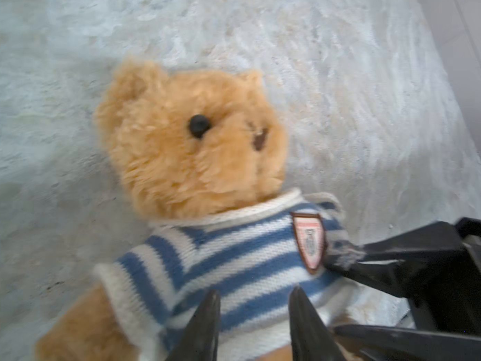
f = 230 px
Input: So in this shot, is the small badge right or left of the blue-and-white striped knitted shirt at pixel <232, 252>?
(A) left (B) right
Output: B
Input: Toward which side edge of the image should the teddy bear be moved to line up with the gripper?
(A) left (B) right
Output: B
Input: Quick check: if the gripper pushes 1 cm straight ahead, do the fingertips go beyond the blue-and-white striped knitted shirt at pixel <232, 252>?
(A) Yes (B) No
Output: B
